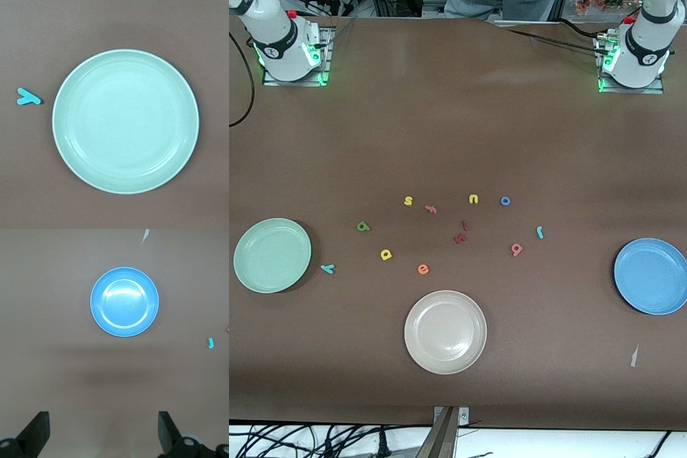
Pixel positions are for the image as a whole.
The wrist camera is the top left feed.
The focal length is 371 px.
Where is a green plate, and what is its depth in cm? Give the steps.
Location: (125, 121)
Edges: (51, 122), (199, 122)
Span in pixels = 199 - 51 = 148 px
Physical span: about 20.1 cm
Depth = focal length * physical span / span in pixels = 371 * 20.1 / 148 = 50.4 cm
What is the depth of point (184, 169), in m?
0.538
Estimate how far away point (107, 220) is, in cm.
55.6
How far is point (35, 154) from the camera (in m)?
0.537
